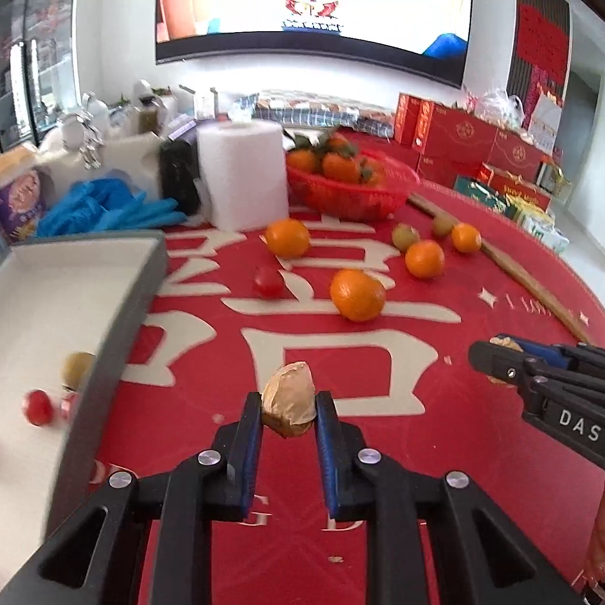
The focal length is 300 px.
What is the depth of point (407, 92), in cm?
128.5
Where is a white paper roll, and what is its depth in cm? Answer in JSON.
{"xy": [242, 165], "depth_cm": 22.6}
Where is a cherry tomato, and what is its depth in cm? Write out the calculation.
Location: (269, 282)
Edges: (268, 266), (268, 298)
Apparent span = 298 - 266 = 32 px
Actual span ~ 2.3 cm
Distance = focal length * actual span / apparent span = 300 * 2.3 / 32 = 21.6 cm
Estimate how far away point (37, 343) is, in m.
0.171
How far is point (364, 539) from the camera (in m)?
0.113
